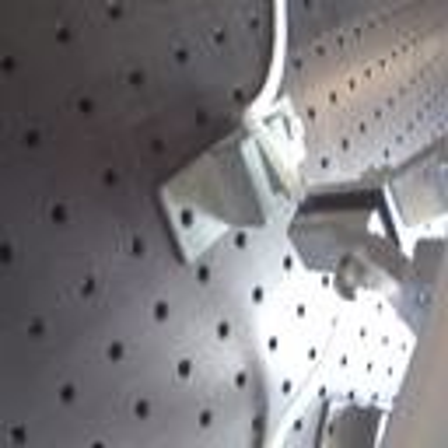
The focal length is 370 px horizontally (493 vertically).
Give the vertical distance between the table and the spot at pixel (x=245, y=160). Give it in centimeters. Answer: 2.8
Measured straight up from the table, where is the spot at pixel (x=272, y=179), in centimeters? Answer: 1.7
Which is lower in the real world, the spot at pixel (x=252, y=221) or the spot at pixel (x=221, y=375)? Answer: spot at pixel (x=221, y=375)
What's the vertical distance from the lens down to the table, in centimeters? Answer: 14.4
